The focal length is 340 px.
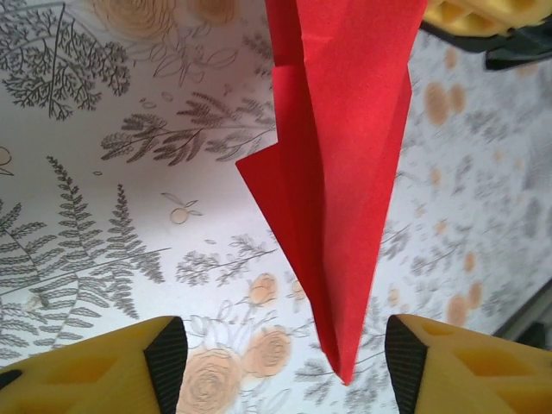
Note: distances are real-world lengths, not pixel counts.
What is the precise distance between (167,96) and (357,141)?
0.109m

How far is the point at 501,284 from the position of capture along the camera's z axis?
39.0cm

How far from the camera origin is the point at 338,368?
0.357 ft

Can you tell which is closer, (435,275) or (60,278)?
(60,278)

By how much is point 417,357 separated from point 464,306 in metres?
0.314

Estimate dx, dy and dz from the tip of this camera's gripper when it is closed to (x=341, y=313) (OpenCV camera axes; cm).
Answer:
(1.8, -0.1, 1.1)

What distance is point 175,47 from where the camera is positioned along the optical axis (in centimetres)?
16.5

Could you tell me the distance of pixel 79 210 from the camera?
0.462 feet

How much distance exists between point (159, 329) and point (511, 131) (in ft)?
1.541

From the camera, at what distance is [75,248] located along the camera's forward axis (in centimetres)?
14.0

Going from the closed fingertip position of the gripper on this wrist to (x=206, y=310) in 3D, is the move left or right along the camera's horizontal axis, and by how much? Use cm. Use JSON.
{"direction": "left", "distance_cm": 3.9}

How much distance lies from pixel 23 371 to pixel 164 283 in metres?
0.099

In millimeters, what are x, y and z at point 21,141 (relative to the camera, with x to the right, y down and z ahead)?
(-100, -26, 129)

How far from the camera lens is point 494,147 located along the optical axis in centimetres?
37.8

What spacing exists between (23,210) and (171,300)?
7.3 centimetres

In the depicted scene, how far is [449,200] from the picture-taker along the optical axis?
1.046 feet

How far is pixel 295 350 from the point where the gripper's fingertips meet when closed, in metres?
0.128

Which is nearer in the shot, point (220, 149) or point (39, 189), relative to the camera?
point (39, 189)

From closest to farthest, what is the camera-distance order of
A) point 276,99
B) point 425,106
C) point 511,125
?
point 276,99 → point 425,106 → point 511,125

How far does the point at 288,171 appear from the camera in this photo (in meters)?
0.097

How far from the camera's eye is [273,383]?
0.200 metres

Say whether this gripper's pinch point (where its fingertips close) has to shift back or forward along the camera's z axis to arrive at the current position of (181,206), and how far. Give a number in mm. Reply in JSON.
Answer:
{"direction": "forward", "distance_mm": 73}

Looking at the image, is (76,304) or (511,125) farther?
(511,125)

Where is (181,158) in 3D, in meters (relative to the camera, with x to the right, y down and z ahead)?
(-0.048, -0.025, 0.167)

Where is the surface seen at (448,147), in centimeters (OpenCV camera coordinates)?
(16.2, -5.7, 31.9)

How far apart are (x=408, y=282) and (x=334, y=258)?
20.8 cm

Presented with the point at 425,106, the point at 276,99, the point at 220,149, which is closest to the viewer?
the point at 276,99
